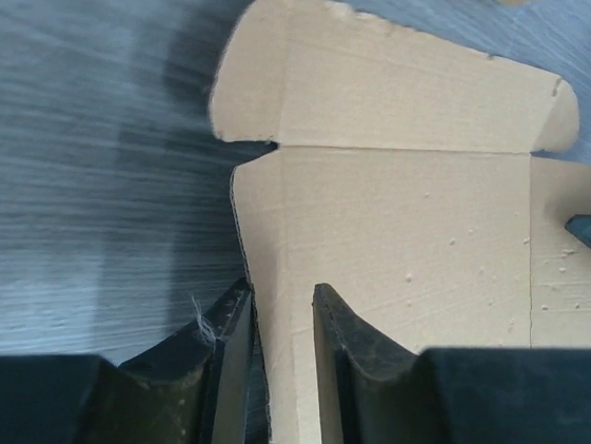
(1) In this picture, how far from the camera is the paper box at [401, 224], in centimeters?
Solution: I'd estimate 23.5 centimeters.
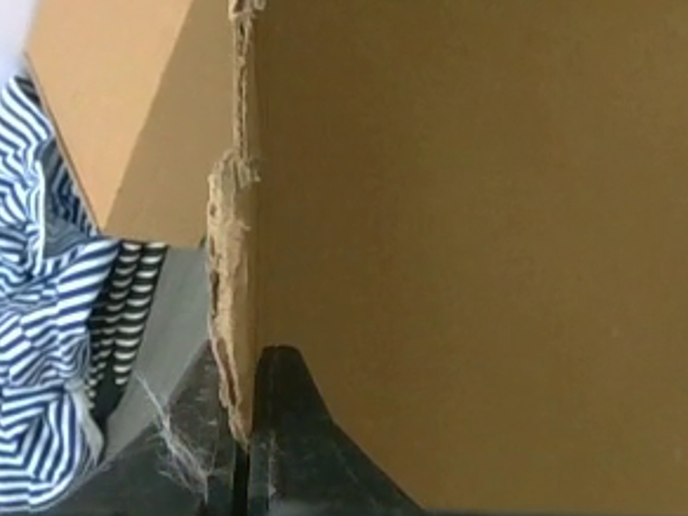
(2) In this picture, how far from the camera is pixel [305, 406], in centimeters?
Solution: I'd estimate 11.4 centimeters.
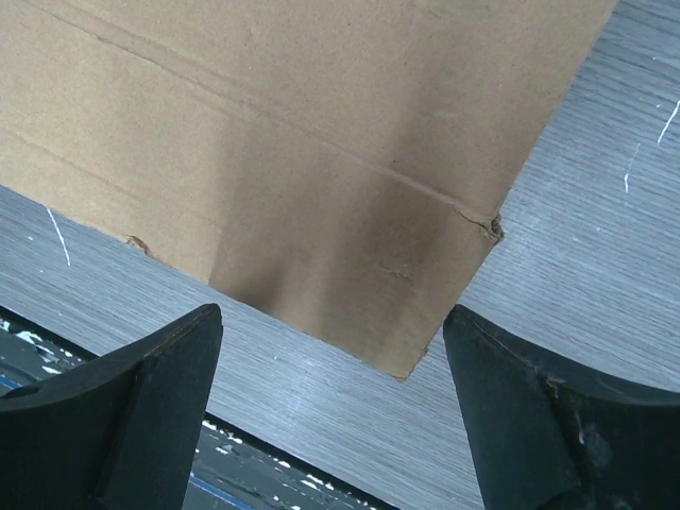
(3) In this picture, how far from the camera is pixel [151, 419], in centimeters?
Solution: I'd estimate 9.4 centimeters.
